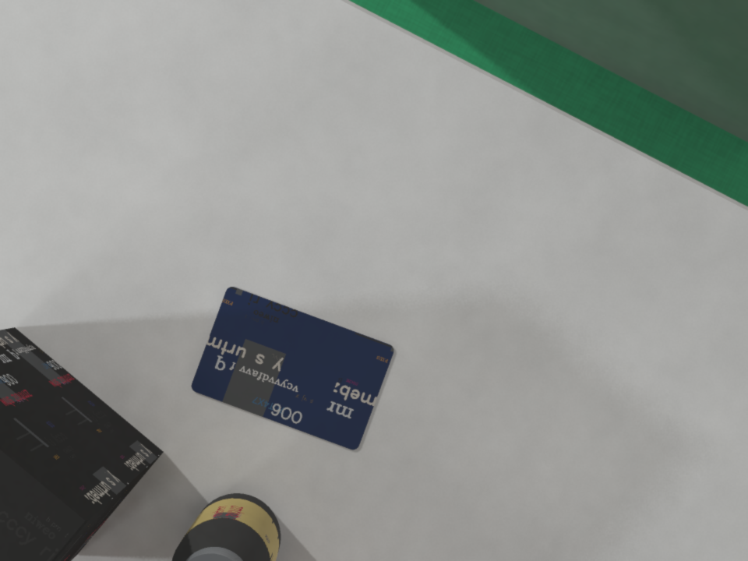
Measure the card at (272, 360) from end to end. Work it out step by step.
True size: about 8.5 cm
Opposite edges: (209, 337), (376, 399)
Size in pixels = sqrt((376 - 209)^2 + (399 - 337)^2) = 178 px
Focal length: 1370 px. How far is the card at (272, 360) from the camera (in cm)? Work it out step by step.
Depth = focal length * true size / size in pixels = 1370 * 8.5 / 178 = 65.4 cm
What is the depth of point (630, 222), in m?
0.66
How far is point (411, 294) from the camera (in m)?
0.66
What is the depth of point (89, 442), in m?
0.57
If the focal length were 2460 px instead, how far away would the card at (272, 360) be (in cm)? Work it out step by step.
Depth = focal length * true size / size in pixels = 2460 * 8.5 / 178 = 117.5 cm
